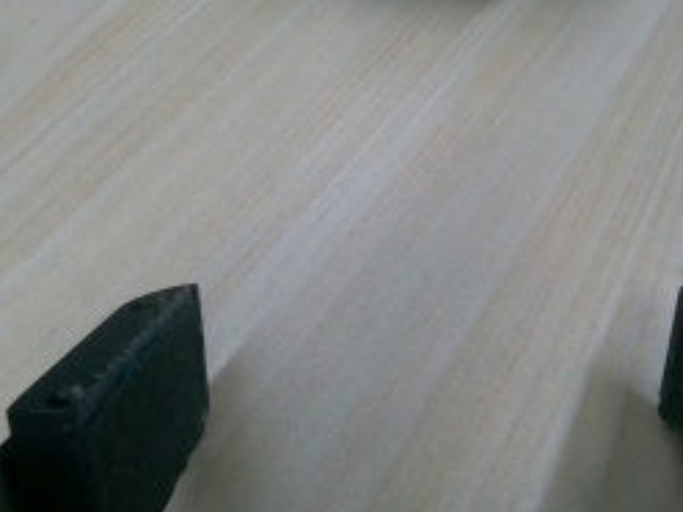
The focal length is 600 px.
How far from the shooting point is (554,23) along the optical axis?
15.0 centimetres

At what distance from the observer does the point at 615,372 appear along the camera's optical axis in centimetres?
10.4

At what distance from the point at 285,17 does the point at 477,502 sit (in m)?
0.12

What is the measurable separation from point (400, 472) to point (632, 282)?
0.190 ft

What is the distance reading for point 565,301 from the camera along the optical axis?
0.11m

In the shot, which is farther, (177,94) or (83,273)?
(177,94)

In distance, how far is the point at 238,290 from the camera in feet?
0.38

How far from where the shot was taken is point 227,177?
131 mm

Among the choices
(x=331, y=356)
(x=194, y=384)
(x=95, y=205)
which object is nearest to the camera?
(x=194, y=384)

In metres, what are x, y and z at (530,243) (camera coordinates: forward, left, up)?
(0.118, -0.038, 0.002)

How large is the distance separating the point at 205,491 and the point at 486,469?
47 mm

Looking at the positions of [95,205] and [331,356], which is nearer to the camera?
[331,356]

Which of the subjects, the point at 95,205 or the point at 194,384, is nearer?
the point at 194,384

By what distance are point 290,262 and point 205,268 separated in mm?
17

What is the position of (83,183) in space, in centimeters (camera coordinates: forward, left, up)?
(13.2, 5.5, 1.5)

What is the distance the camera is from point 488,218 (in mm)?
122

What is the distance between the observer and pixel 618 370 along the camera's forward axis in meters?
0.10

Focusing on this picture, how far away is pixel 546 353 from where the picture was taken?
0.348 feet

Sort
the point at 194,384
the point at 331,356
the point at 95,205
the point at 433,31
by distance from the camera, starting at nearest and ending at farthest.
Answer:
1. the point at 194,384
2. the point at 331,356
3. the point at 95,205
4. the point at 433,31

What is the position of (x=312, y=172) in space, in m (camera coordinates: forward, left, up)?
(0.130, 0.006, 0.018)

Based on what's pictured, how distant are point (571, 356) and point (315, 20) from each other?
0.10 meters

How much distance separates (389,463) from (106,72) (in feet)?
0.37

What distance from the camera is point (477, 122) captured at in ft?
0.44
